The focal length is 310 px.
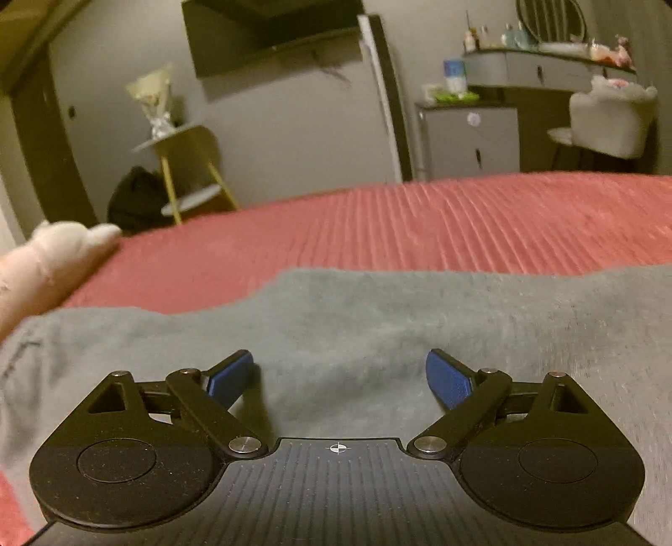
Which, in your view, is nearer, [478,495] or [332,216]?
[478,495]

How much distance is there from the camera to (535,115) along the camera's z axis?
1059 mm

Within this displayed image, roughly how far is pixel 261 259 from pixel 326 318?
0.491 ft

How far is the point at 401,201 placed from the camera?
350 millimetres

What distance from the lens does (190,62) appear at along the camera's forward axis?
1499mm

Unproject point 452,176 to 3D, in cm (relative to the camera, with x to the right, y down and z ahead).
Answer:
(51.1, -44.4, 124.2)

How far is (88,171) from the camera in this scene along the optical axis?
203.7cm

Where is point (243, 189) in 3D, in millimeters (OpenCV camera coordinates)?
(-591, -585, 1937)

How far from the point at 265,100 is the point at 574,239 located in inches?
72.18

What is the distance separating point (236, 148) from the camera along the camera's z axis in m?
1.805

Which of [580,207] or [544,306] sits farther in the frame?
[580,207]

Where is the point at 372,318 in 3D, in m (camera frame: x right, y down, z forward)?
(0.021, 0.022, 0.172)

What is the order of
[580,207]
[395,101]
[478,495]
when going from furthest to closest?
[395,101] > [580,207] > [478,495]

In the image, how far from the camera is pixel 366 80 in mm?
1462

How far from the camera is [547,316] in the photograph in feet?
0.453

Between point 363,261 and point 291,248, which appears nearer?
point 363,261

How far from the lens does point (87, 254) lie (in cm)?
42.3

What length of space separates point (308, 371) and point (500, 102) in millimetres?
1398

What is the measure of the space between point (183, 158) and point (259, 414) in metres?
2.168

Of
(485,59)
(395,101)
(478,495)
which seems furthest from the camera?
(395,101)

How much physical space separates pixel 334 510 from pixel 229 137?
6.791ft

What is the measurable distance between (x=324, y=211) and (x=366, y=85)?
148.6 cm

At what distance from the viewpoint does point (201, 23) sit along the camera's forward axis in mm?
1290
